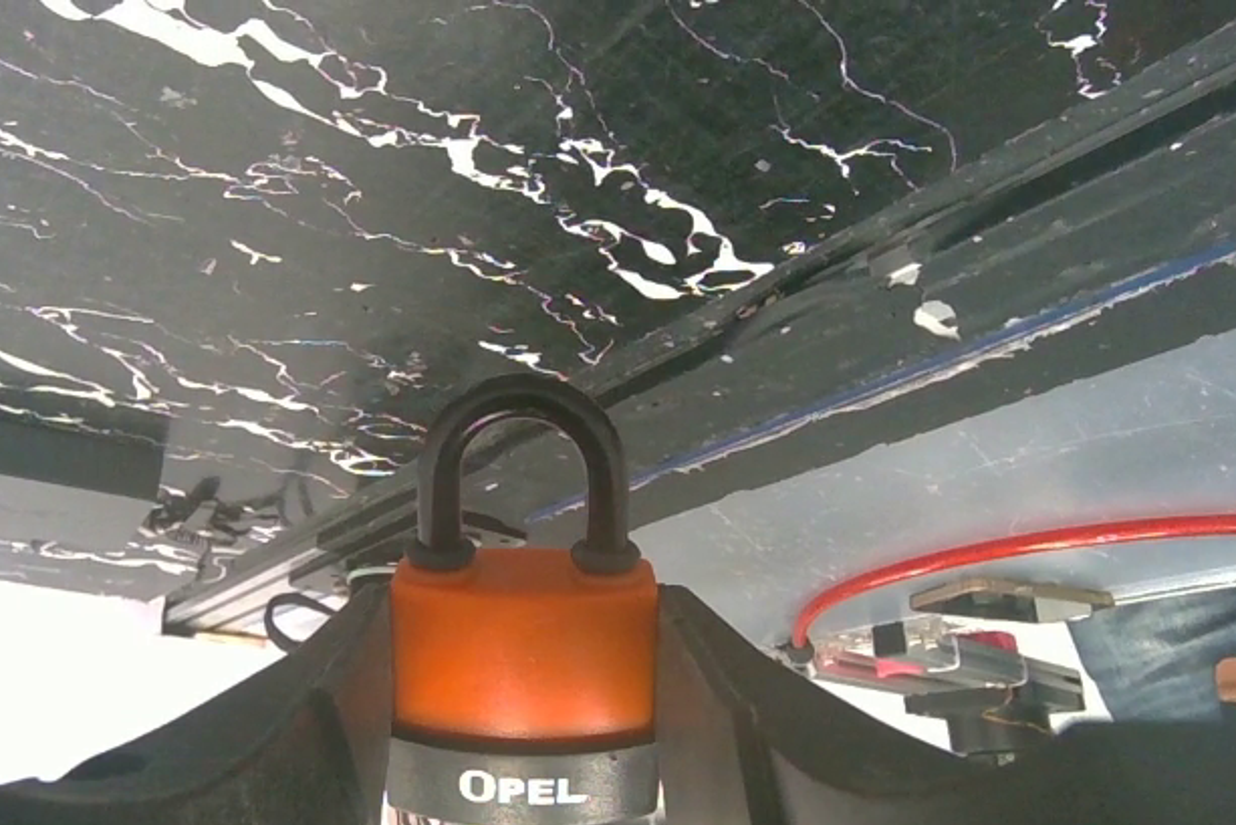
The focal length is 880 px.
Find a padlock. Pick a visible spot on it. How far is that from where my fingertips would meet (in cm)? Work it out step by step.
Where the fingertips would meet: at (530, 605), depth ≈ 14.9 cm
Padlock: at (525, 624), depth ≈ 13.4 cm
Forward = object depth - fingertip depth = 13.4 - 14.9 = -1.5 cm
Right of the fingertips ≈ -0.1 cm
Down from the fingertips ≈ 0.1 cm
Distance = √(forward² + right² + down²) = √((-1.5)² + (-0.1)² + 0.1²) = 1.5 cm
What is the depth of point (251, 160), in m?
0.236
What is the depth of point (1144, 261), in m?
0.282
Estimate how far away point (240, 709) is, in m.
0.091
